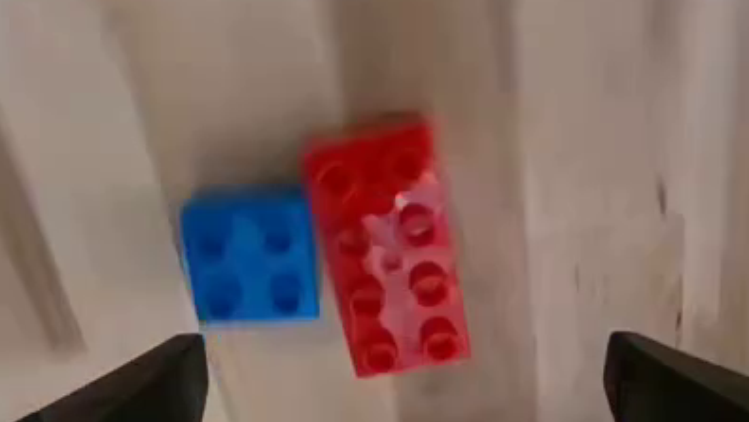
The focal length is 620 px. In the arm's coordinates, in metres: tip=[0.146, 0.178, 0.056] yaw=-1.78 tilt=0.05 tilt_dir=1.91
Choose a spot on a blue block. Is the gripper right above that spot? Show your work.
Blue block: pixel (248, 229)
Where the gripper would land: (404, 258)
Offset right in the picture ~ -0.039 m
Offset up in the picture ~ 0.007 m
Picture right, in the arm's axes = (cos(yaw), sin(yaw)) = (cos(-1.78), sin(-1.78)) = (-0.208, -0.978)
Picture up, in the arm's axes = (-sin(yaw), cos(yaw)) = (0.978, -0.208)
Move = offset right * picture right + offset up * picture up = -0.039 * (-0.208, -0.978) + 0.007 * (0.978, -0.208) = (0.015, 0.037) m
Target = tip + move = (0.146, 0.178) + (0.015, 0.037) = (0.161, 0.215) m
Distance to move = sqrt(0.015**2 + 0.037**2) = 0.040 m
Lined up (within 0.02 m)? 0.040 >= 0.02, so no
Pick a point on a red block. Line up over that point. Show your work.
Red block: pixel (377, 195)
Where the gripper would land: (404, 258)
Offset right in the picture ~ -0.007 m
Offset up in the picture ~ 0.016 m
Picture right, in the arm's axes = (cos(yaw), sin(yaw)) = (cos(-1.78), sin(-1.78)) = (-0.208, -0.978)
Picture up, in the arm's axes = (-sin(yaw), cos(yaw)) = (0.978, -0.208)
Move = offset right * picture right + offset up * picture up = -0.007 * (-0.208, -0.978) + 0.016 * (0.978, -0.208) = (0.017, 0.004) m
Target = tip + move = (0.146, 0.178) + (0.017, 0.004) = (0.163, 0.182) m
Distance to move = sqrt(0.017**2 + 0.004**2) = 0.017 m
Lined up already (within 0.02 m)? 0.017 < 0.02, so yes
